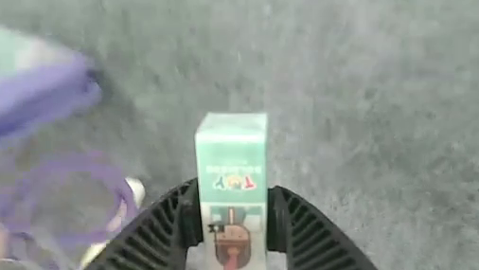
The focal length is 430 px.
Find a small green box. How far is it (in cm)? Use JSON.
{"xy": [231, 139], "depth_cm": 11.3}
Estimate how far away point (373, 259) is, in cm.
24.3
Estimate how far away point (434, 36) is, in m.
0.270
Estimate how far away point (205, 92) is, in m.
0.251
